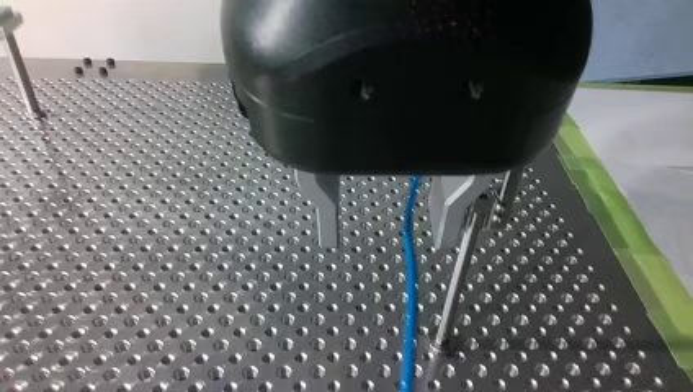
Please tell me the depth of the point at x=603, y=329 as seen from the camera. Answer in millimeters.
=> 341mm.
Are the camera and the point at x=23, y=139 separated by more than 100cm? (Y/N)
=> N.
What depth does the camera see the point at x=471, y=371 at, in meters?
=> 0.309m.
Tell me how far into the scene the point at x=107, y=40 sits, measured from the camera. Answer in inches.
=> 41.7in.
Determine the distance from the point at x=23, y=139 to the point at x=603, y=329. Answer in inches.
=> 21.4in.
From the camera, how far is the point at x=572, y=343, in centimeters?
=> 32.9cm.
